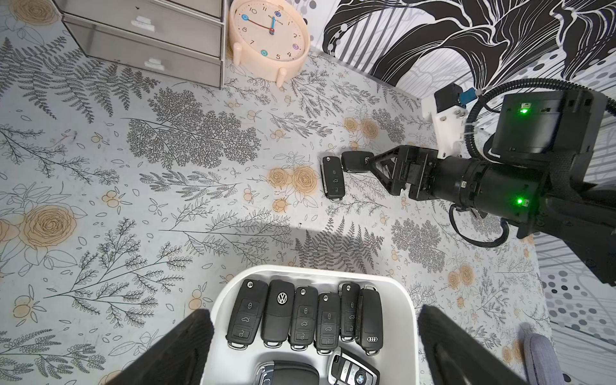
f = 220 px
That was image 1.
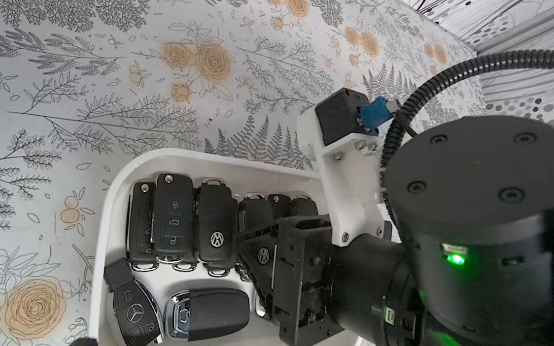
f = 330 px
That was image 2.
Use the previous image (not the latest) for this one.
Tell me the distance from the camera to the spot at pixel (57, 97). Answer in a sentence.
The spot at pixel (57, 97) sits 24.1 cm from the camera.
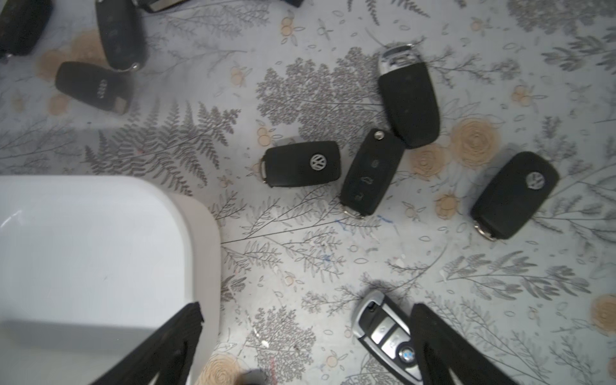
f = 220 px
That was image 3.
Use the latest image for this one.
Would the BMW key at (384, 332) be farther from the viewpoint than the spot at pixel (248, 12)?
no
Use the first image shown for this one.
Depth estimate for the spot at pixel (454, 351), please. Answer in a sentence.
The camera sees the spot at pixel (454, 351) at a depth of 6.4 cm.
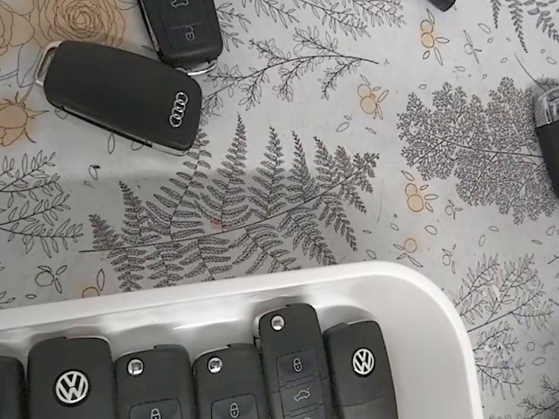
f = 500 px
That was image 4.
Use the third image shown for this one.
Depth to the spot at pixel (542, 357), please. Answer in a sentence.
Measured from the camera, the spot at pixel (542, 357) is 17.1 cm away.
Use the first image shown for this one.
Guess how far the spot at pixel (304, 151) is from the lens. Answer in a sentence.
The distance between the lens and the spot at pixel (304, 151) is 34.9 cm.
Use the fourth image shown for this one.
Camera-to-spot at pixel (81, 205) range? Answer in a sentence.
The camera sees the spot at pixel (81, 205) at a depth of 23.4 cm.
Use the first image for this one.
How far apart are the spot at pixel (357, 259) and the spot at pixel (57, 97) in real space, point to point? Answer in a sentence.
A string stretched from the spot at pixel (357, 259) to the spot at pixel (57, 97) would measure 41.9 cm.
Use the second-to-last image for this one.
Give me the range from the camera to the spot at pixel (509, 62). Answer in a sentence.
The image puts the spot at pixel (509, 62) at a depth of 18.2 cm.
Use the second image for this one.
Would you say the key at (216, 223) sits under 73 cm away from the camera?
yes
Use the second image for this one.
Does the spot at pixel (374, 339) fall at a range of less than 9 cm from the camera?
no
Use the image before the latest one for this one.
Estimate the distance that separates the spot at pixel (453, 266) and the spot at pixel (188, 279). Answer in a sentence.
The actual distance between the spot at pixel (453, 266) and the spot at pixel (188, 279) is close to 20.0 cm.
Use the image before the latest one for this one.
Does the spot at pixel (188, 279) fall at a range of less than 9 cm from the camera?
no
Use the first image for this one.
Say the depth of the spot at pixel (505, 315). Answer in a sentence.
The depth of the spot at pixel (505, 315) is 44.4 cm.
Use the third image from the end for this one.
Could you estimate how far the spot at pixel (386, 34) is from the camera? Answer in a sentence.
From the lens, the spot at pixel (386, 34) is about 57.7 cm away.
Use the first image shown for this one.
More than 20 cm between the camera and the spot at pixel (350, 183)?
yes
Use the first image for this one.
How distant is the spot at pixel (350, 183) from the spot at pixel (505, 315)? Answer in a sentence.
A straight line from the spot at pixel (505, 315) to the spot at pixel (350, 183) would be 42.3 cm long.
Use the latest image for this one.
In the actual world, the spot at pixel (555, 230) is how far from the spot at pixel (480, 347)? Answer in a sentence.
Taking depth into account, the spot at pixel (555, 230) and the spot at pixel (480, 347) are 9.8 cm apart.
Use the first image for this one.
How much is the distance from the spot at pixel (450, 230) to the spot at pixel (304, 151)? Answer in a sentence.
The straight-line distance between the spot at pixel (450, 230) and the spot at pixel (304, 151) is 33.2 cm.
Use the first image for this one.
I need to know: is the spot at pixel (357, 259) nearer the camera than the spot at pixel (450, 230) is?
yes
